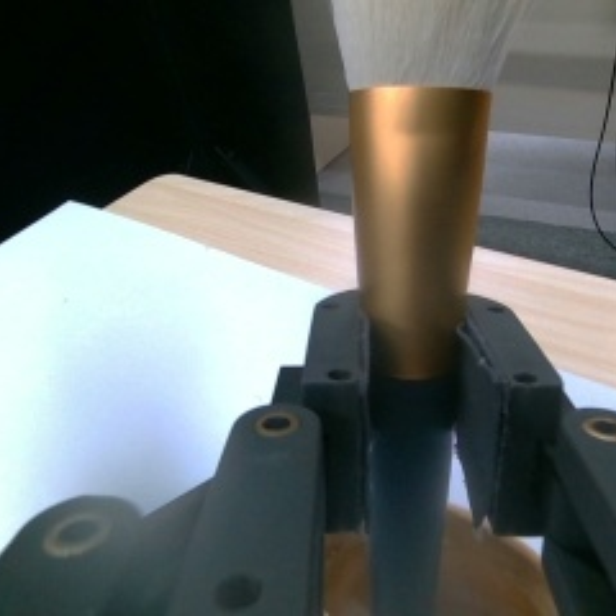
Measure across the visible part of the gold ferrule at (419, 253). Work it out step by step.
Actual span ~ 4.2 cm
Endpoints: (419, 88), (419, 378)
Apparent span = 378 - 88 = 290 px
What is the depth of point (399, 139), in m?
0.071
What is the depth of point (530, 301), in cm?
34.9
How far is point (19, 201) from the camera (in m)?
1.098
